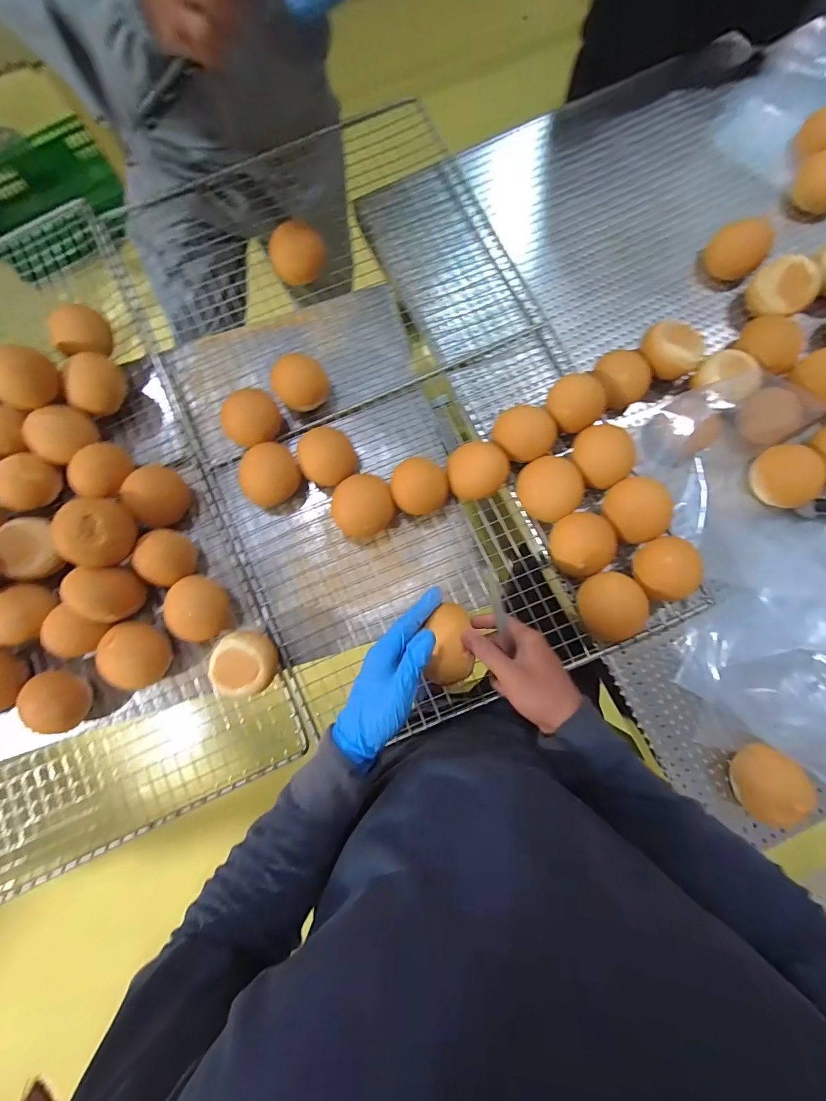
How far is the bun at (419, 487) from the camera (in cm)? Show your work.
Endpoints: (418, 457), (418, 517)
Physical span ≈ 8.0 cm
Span in the image = 517 − 457 = 60 px
Focal length ≈ 400 px
Depth = focal length × physical span / span in the image = 400 × 8.0 / 60 = 53.3 cm
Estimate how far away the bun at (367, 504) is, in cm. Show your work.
Endpoints: (363, 473), (363, 543)
Physical span ≈ 9.0 cm
Span in the image = 543 − 473 = 70 px
Depth = focal length × physical span / span in the image = 400 × 9.0 / 70 = 51.4 cm
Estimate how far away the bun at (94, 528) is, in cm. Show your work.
Endpoints: (50, 532), (138, 532)
Physical span ≈ 10.7 cm
Span in the image = 138 − 50 = 88 px
Depth = focal length × physical span / span in the image = 400 × 10.7 / 88 = 48.6 cm
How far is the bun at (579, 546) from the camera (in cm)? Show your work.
Endpoints: (548, 545), (618, 545)
Physical span ≈ 9.0 cm
Span in the image = 618 − 548 = 70 px
Depth = focal length × physical span / span in the image = 400 × 9.0 / 70 = 51.4 cm
